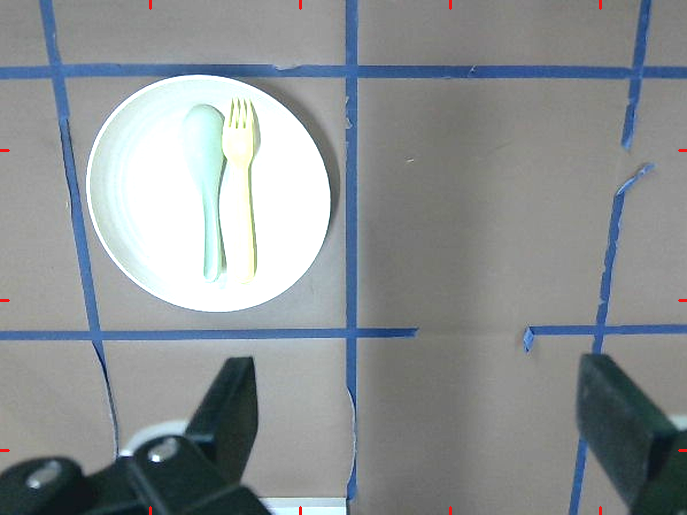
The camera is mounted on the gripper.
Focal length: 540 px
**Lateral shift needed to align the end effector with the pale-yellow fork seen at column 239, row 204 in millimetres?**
Left 136 mm.

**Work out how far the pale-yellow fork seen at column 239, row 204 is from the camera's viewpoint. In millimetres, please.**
Approximately 460 mm.

